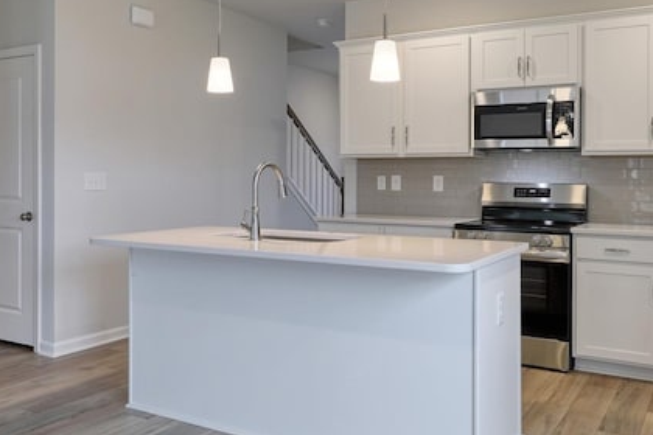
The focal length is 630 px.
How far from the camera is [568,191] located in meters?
4.35

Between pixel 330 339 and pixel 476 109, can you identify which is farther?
pixel 476 109

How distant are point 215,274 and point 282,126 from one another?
11.5ft

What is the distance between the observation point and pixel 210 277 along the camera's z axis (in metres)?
3.09

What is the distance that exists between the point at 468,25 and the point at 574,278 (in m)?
2.05

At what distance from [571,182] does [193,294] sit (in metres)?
2.76

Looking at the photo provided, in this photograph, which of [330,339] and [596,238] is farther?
[596,238]

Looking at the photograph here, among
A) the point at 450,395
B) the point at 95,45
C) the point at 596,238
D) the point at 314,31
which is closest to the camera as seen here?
the point at 450,395

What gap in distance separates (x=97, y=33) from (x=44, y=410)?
8.34ft

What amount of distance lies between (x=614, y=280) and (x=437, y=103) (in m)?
1.75

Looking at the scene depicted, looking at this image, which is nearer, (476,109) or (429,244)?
(429,244)

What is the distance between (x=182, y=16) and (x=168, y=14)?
16cm

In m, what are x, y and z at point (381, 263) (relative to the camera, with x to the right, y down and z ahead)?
(0.20, 0.16, 2.26)

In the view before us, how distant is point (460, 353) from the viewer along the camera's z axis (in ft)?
8.01

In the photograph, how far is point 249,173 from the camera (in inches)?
236

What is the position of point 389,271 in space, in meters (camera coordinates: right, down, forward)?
(0.26, 0.22, 2.57)

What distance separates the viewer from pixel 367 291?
2.64 m

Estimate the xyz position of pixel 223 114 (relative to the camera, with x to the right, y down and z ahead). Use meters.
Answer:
(-0.92, -0.93, 5.62)

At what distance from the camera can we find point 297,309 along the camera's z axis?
9.32 ft

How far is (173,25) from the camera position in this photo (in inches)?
199

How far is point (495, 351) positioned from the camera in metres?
2.60

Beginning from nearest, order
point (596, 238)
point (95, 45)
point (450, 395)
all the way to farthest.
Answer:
point (450, 395)
point (596, 238)
point (95, 45)

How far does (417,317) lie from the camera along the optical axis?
8.30ft
